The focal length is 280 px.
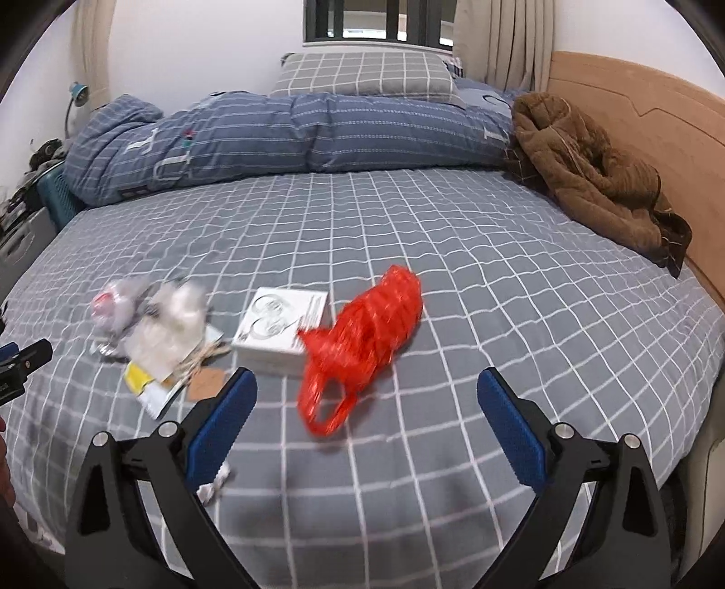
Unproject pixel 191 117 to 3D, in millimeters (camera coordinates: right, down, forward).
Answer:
(-508, -508, 555)

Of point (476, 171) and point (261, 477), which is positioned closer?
point (261, 477)

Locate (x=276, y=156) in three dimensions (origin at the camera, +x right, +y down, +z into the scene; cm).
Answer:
(-23.9, -35.9, 62.8)

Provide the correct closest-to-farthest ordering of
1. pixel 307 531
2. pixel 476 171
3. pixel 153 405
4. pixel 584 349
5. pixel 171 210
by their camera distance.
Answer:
pixel 307 531 → pixel 153 405 → pixel 584 349 → pixel 171 210 → pixel 476 171

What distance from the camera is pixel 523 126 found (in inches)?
23.99

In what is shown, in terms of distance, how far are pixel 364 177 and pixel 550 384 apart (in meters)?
0.618

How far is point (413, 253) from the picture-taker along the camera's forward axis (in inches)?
14.84

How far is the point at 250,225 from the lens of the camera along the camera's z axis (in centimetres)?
45.3

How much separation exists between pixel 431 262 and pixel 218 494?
0.345 m

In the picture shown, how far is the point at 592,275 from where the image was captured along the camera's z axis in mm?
341

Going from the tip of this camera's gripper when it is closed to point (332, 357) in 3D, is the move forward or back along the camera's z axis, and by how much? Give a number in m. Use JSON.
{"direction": "forward", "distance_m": 0.035}

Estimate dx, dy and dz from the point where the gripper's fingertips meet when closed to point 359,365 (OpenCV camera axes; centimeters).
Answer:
(-0.8, 0.7, 4.1)

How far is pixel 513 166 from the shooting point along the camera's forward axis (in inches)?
27.51

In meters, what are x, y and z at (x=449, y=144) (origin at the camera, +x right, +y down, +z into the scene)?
(0.227, -0.427, 0.685)

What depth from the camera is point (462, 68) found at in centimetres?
85.6

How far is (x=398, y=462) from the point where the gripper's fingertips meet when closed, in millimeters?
96

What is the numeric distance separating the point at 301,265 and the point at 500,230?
0.337m

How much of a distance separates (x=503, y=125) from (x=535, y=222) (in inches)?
17.90

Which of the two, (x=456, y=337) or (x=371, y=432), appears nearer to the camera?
(x=371, y=432)

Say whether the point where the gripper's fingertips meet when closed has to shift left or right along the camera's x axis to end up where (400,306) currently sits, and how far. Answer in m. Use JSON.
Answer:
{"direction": "right", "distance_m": 0.025}

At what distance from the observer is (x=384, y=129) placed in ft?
2.067

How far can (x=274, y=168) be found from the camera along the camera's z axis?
659 millimetres

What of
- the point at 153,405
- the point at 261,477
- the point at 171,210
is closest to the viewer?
the point at 261,477

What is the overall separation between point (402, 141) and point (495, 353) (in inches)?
24.17

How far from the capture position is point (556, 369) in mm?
231

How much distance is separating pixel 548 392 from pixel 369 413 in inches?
6.65
